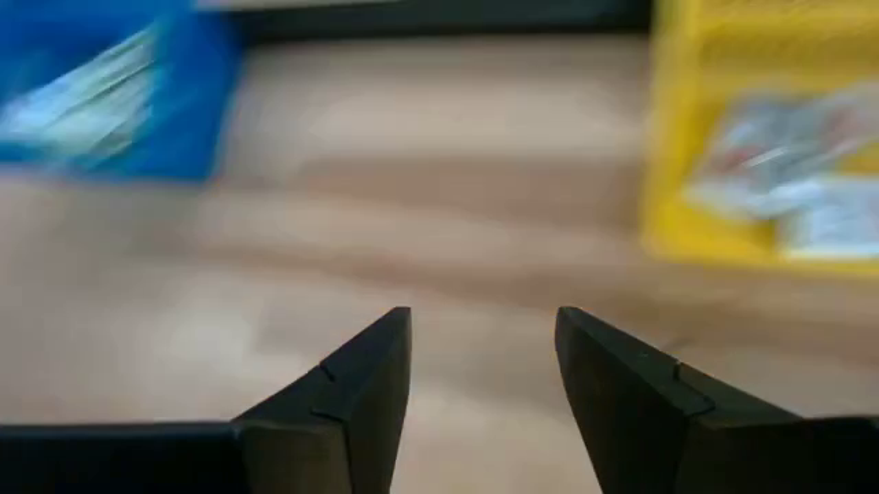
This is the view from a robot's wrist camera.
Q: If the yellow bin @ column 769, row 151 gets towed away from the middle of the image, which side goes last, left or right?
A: left
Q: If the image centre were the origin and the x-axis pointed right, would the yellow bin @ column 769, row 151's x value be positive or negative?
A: positive
